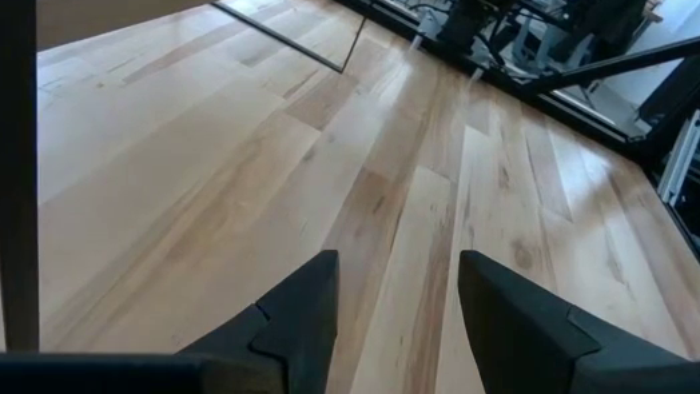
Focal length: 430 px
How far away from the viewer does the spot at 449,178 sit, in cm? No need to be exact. Maybe 40 centimetres.
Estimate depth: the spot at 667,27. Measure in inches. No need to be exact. It's 167 inches away.
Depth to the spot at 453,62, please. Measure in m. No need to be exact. Roughly 0.68 metres from the viewpoint.
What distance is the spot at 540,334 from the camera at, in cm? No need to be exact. About 7 centimetres from the camera.
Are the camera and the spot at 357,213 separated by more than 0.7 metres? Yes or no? no
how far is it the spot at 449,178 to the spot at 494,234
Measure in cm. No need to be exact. Around 7 centimetres.
